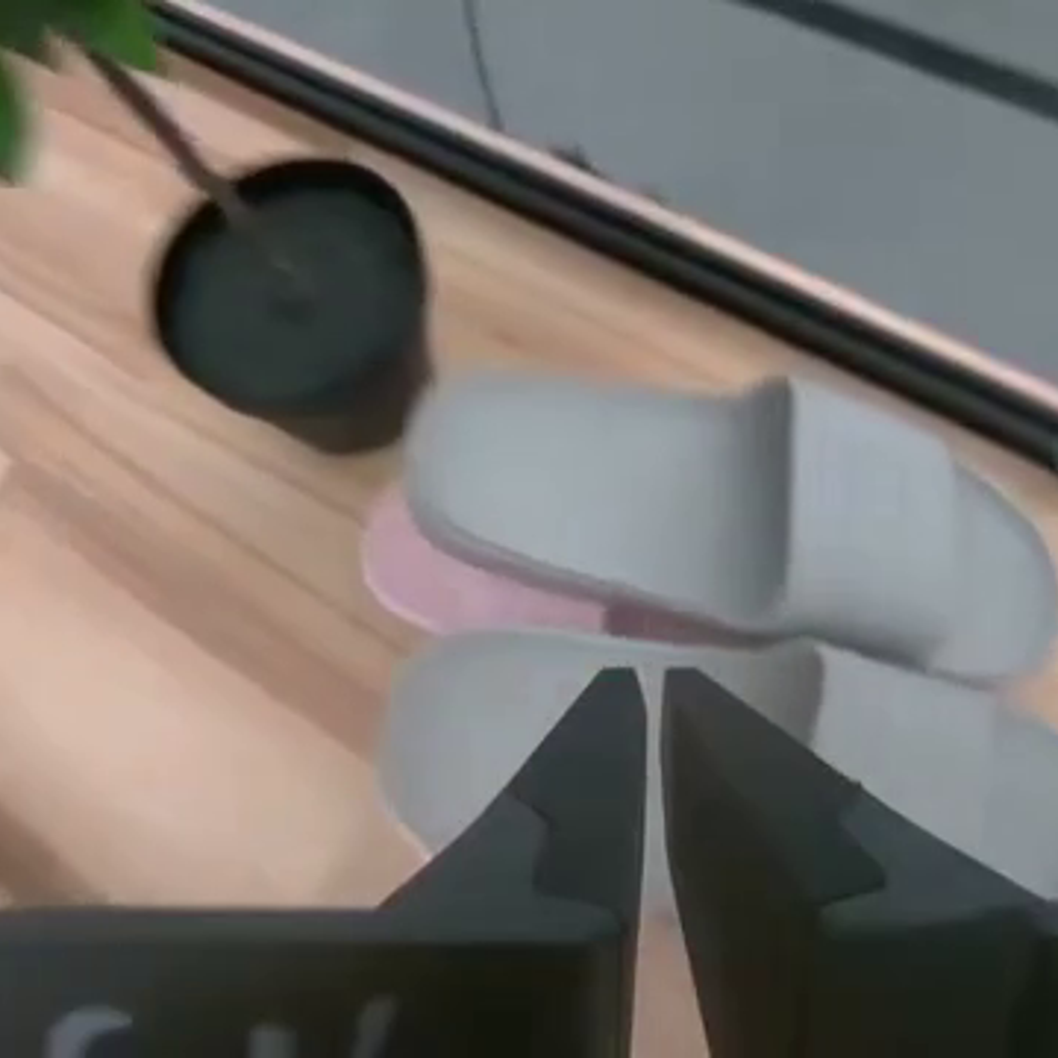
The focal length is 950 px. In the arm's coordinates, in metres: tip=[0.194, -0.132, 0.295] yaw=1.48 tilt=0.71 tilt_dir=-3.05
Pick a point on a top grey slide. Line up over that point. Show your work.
Top grey slide: pixel (765, 512)
Going straight down, the gripper lands at: (713, 827)
Error right in the image ≈ 0.026 m
Error up in the image ≈ 0.108 m
Image right, in the arm's axes = (cos(yaw), sin(yaw)) = (cos(1.48), sin(1.48)) = (0.091, 0.996)
Image up, in the arm's axes = (-sin(yaw), cos(yaw)) = (-0.996, 0.091)
Move = error right * image right + error up * image up = 0.026 * (0.091, 0.996) + 0.108 * (-0.996, 0.091) = (-0.105, 0.036) m
Goal = tip + move = (0.194, -0.132) + (-0.105, 0.036) = (0.089, -0.096) m
Distance to move = sqrt((-0.105)^2 + 0.036^2) = 0.111 m
Lined up before moving (within 0.02 m)? 0.111 >= 0.02, so no
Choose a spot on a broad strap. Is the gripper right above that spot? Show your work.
Broad strap: pixel (868, 556)
Going straight down, the gripper lands at: (713, 827)
Error right in the image ≈ 0.061 m
Error up in the image ≈ 0.089 m
Image right, in the arm's axes = (cos(yaw), sin(yaw)) = (cos(1.48), sin(1.48)) = (0.091, 0.996)
Image up, in the arm's axes = (-sin(yaw), cos(yaw)) = (-0.996, 0.091)
Move = error right * image right + error up * image up = 0.061 * (0.091, 0.996) + 0.089 * (-0.996, 0.091) = (-0.083, 0.069) m
Goal = tip + move = (0.194, -0.132) + (-0.083, 0.069) = (0.111, -0.063) m
Distance to move = sqrt((-0.083)^2 + 0.069^2) = 0.108 m
Lined up (within 0.02 m)? 0.108 >= 0.02, so no
